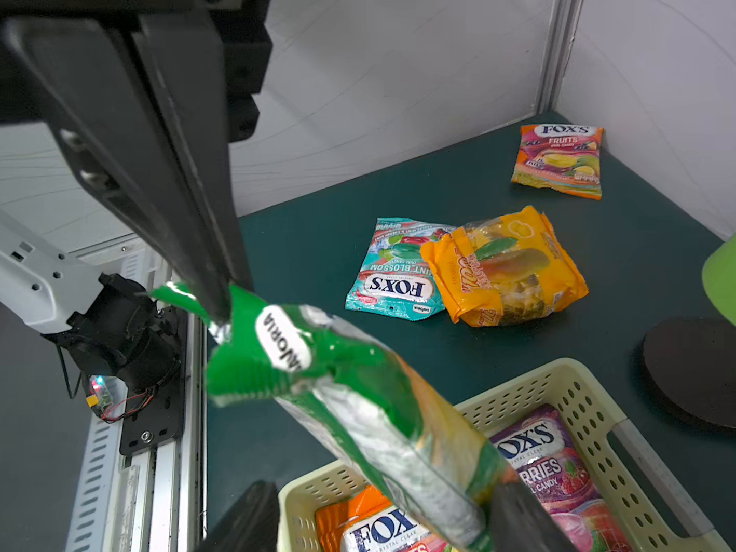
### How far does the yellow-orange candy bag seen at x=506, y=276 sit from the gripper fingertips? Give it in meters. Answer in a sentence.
The straight-line distance between the gripper tips and the yellow-orange candy bag seen at x=506, y=276 is 0.385 meters.

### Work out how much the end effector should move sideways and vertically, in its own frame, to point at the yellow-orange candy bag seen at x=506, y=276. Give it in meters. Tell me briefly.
Move the gripper 0.157 meters right and 0.077 meters down.

